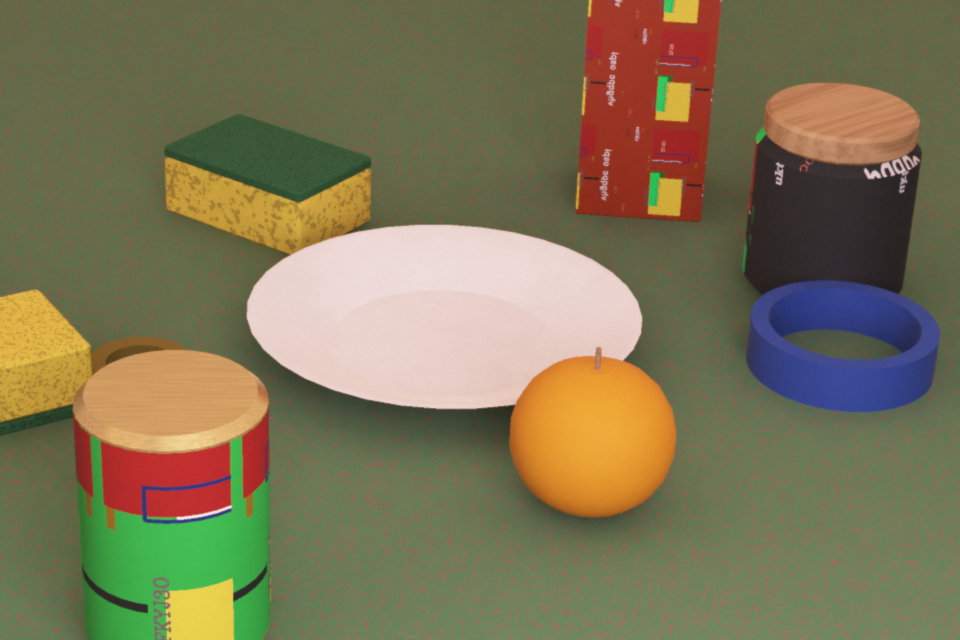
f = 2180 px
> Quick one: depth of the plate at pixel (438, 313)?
Roughly 1.122 meters.
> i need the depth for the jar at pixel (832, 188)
1.105 meters.
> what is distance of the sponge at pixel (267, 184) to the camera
1.171 meters or so.
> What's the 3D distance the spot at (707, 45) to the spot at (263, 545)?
They're about 0.466 meters apart.
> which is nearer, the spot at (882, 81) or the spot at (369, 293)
That would be the spot at (369, 293).
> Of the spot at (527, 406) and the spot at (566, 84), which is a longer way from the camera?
The spot at (566, 84).
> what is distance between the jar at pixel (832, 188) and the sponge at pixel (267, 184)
0.301 meters or so.
